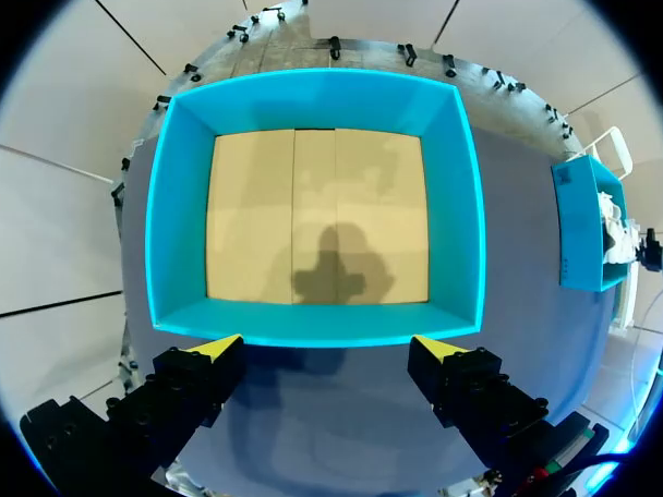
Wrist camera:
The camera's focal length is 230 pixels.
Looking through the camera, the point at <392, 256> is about 34 cm away.
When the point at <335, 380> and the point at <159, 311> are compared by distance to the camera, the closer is the point at <159, 311>.
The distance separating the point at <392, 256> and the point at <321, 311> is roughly 13 cm.
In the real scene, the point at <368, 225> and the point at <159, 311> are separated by 31 cm, point to point.
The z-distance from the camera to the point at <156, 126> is 108 cm.
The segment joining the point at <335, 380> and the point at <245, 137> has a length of 43 cm.
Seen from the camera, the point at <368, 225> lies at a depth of 34 cm.
